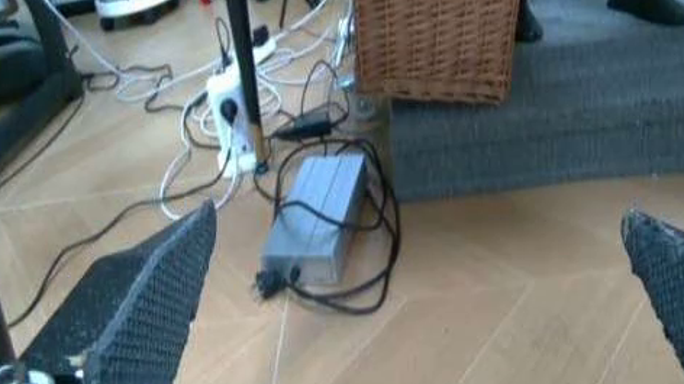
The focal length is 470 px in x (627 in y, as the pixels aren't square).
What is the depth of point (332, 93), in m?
1.331
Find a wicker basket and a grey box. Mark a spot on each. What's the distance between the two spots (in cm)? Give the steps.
Wicker basket: pixel (435, 26), depth ≈ 84.4 cm
Grey box: pixel (303, 241), depth ≈ 81.8 cm
Offset in the image plane ≈ 37.1 cm
Depth offset = 84.4 − 81.8 = 2.6 cm
Straight-line distance = √(offset in the image plane² + depth offset²) = √(37.1² + 2.6²) = 37.2 cm
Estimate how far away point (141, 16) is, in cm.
223.2
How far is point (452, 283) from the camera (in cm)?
76.5
